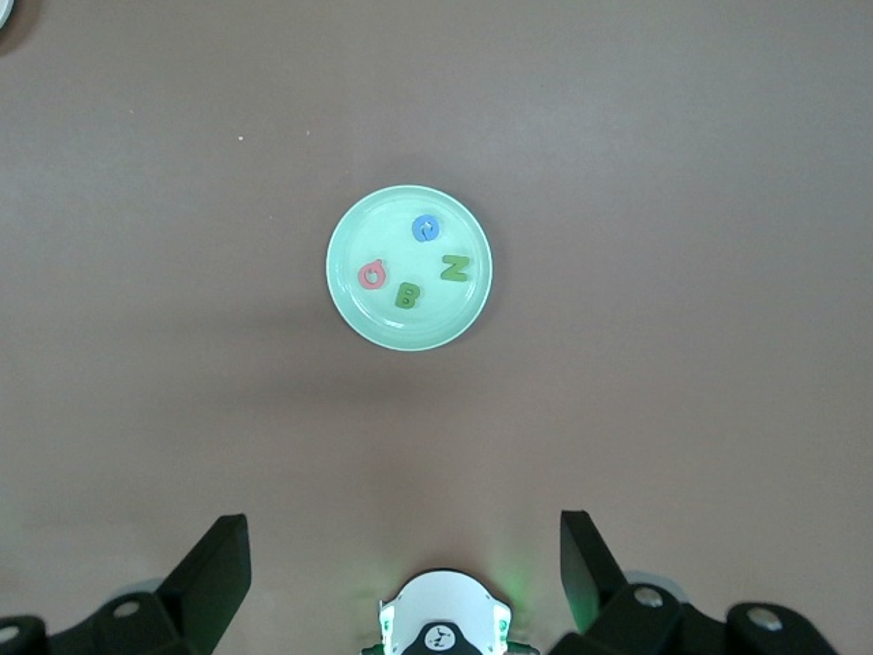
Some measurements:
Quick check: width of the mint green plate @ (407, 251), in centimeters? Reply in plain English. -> 19.8 centimetres wide.
